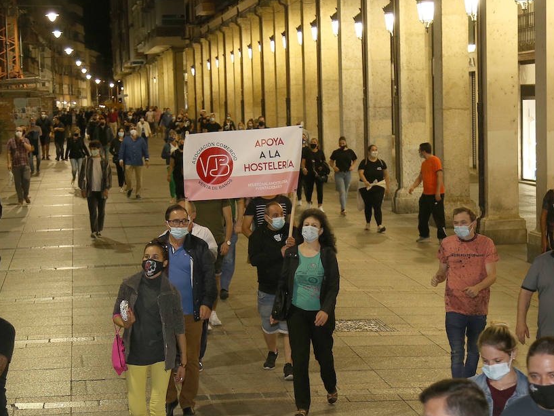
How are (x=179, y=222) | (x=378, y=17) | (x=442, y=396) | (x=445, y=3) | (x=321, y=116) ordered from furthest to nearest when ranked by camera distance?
(x=321, y=116) > (x=378, y=17) > (x=445, y=3) > (x=179, y=222) > (x=442, y=396)

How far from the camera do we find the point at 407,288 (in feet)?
49.6

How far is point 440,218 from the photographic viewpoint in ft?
63.1

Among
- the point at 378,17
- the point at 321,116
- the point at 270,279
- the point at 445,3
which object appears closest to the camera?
the point at 270,279

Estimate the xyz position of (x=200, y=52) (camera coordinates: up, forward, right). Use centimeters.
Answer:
(932, 6892, -460)

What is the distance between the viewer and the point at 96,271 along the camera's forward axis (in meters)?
17.0

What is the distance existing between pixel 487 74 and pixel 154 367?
44.5ft

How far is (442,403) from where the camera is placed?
3.61m

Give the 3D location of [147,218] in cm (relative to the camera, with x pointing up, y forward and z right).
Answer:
(-23, 2428, -275)

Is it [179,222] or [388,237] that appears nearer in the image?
[179,222]

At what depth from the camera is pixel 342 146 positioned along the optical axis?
76.3 feet

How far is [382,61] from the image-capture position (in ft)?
92.2

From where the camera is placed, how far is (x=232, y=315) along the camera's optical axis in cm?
1348

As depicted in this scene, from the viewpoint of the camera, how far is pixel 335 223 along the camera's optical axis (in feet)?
76.6

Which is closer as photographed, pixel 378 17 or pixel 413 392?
pixel 413 392

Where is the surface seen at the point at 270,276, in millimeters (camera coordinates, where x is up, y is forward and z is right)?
(-646, 10766, -64)

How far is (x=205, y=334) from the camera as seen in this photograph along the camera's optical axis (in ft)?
32.5

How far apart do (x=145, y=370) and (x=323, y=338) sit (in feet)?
6.36

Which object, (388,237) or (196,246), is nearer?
(196,246)

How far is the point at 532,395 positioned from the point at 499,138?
627 inches

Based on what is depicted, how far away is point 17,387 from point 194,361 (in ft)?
6.28

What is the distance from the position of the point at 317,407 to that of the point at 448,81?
1425 cm

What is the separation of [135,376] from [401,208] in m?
17.9
